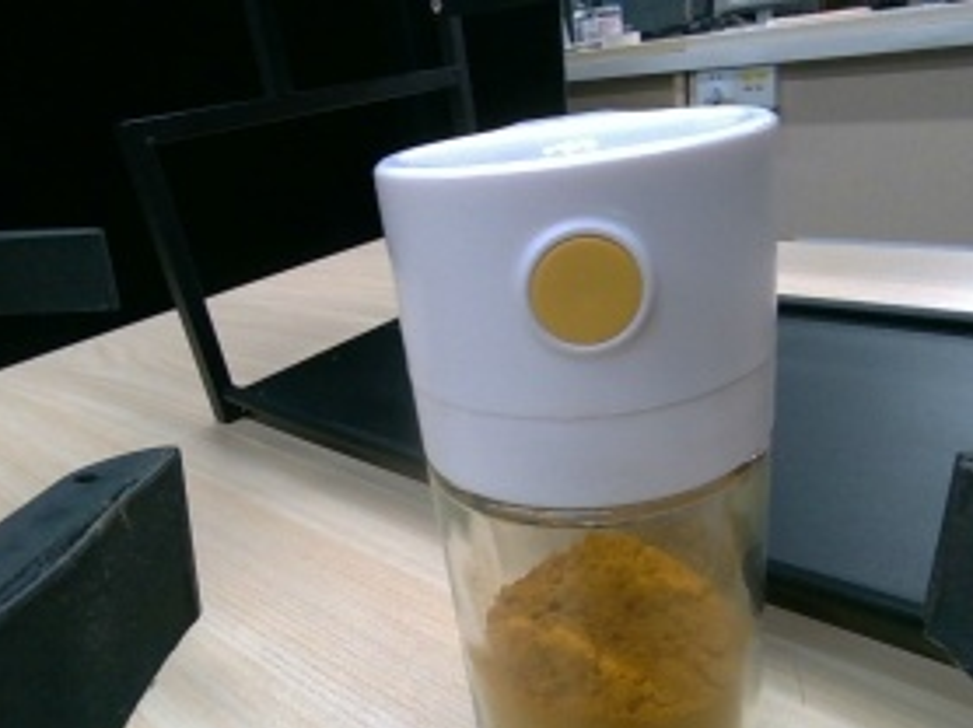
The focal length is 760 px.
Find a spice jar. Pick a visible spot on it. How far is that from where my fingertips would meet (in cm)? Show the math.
Where the fingertips would meet: at (545, 464), depth ≈ 11.2 cm
Spice jar: at (575, 225), depth ≈ 10.0 cm
Forward = object depth − fingertip depth = 10.0 − 11.2 = -1.2 cm
Right of the fingertips ≈ 0.3 cm
Down from the fingertips ≈ -3.2 cm
Distance = √(forward² + right² + down²) = √((-1.2)² + 0.3² + (-3.2)²) = 3.4 cm
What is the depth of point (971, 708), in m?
0.175
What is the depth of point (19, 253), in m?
0.225
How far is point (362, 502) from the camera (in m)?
0.294
